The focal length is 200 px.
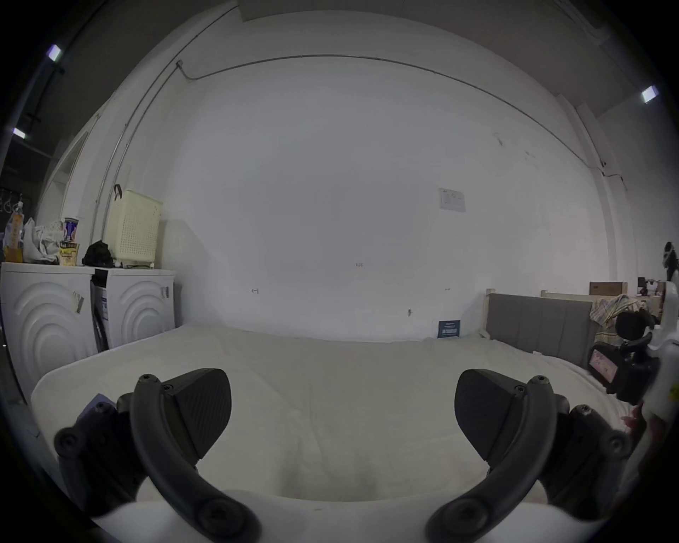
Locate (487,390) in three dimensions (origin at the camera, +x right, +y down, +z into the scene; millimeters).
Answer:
(59, 47, 57)

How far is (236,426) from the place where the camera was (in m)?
0.338

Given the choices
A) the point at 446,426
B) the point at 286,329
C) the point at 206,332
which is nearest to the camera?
the point at 446,426

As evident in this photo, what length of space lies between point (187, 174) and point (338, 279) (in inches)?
59.11

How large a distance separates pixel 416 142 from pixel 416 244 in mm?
810

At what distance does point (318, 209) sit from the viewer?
122.1cm

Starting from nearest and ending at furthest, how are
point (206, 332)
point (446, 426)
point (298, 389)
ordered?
point (446, 426) → point (298, 389) → point (206, 332)

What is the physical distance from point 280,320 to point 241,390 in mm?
705

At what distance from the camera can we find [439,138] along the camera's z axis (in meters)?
1.257

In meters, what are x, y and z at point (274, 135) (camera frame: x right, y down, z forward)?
(-0.485, -1.020, 1.233)

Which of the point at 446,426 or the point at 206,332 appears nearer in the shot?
the point at 446,426

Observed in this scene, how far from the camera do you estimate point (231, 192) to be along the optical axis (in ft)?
3.997

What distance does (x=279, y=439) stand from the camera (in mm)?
328

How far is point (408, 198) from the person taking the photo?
1.234 m

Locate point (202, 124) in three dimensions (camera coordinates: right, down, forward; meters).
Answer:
(-1.274, -1.370, 1.234)

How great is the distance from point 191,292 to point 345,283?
43.30 inches

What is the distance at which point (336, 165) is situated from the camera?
1232 millimetres

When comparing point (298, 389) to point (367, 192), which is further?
point (367, 192)

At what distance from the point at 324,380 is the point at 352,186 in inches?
44.00

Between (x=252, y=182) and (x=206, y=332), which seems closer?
(x=206, y=332)

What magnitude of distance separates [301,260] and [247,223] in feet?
1.456

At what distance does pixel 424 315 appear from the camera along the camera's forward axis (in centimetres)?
120.8

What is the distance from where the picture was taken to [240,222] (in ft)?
3.978
